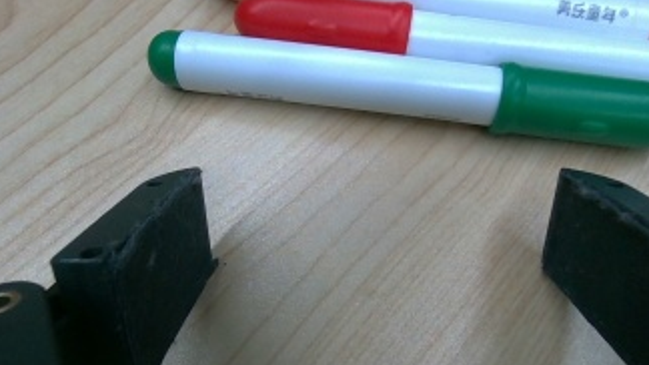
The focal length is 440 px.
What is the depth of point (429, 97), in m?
0.105
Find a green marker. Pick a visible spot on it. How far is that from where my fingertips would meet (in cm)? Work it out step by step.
Where the fingertips would meet: pixel (385, 214), depth ≈ 11.2 cm
Green marker: pixel (519, 101), depth ≈ 10.2 cm
Ahead = object depth - fingertip depth = 10.2 - 11.2 = -1.0 cm
Right of the fingertips ≈ 3.1 cm
Down from the fingertips ≈ -2.7 cm
Distance = √(ahead² + right² + down²) = √((-1.0)² + 3.1² + (-2.7)²) = 4.2 cm
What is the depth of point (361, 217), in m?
0.105
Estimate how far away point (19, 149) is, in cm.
11.2
